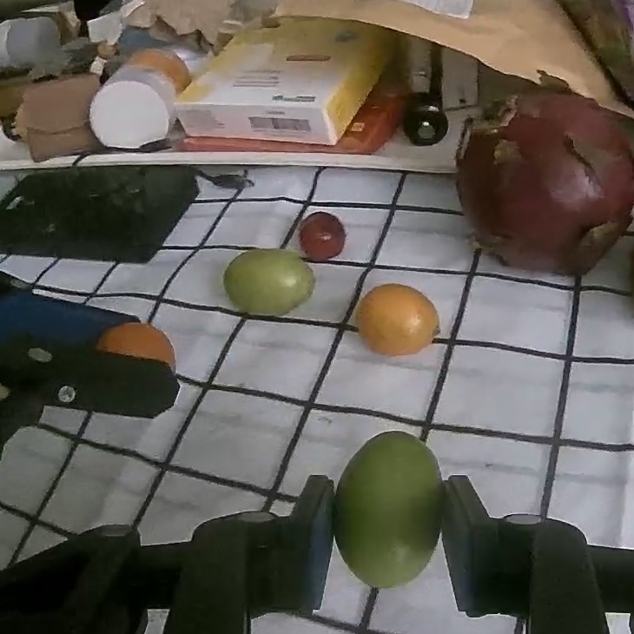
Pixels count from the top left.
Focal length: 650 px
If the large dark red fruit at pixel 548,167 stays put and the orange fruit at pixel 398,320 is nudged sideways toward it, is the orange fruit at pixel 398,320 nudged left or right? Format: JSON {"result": "right"}
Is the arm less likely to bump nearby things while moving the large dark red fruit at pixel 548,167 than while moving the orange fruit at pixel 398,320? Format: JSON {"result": "no"}
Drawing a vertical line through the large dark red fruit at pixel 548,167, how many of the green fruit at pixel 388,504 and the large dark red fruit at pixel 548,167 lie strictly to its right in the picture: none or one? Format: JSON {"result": "none"}
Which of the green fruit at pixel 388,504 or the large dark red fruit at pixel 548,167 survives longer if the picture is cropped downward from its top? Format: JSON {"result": "the green fruit"}
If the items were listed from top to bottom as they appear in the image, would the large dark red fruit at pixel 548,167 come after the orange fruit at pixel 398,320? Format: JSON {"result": "no"}
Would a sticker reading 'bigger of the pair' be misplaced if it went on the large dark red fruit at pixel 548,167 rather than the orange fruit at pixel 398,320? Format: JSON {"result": "no"}
